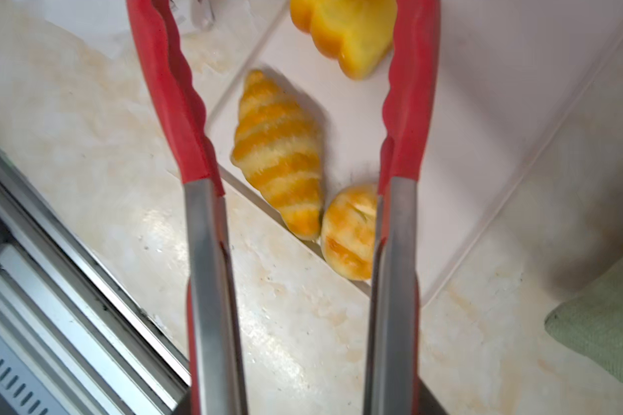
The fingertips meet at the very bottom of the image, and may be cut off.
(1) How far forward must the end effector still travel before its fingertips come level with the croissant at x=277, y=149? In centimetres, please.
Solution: 20.6
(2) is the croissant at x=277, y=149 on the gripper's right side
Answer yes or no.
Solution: no
